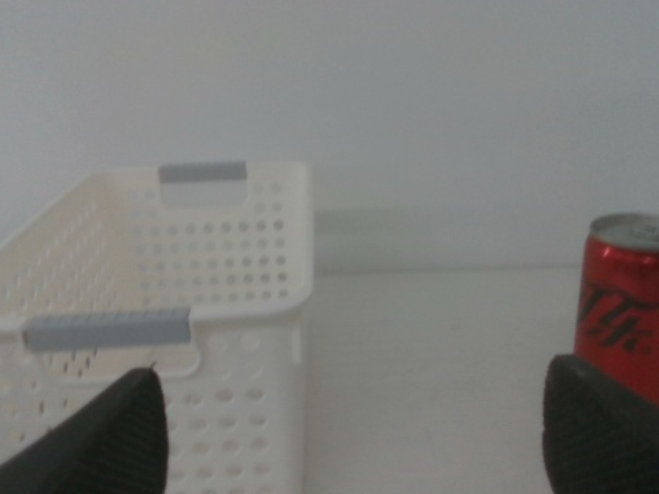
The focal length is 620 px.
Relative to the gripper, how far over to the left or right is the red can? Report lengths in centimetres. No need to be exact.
Right 14cm
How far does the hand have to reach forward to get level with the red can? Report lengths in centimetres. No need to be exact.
17cm
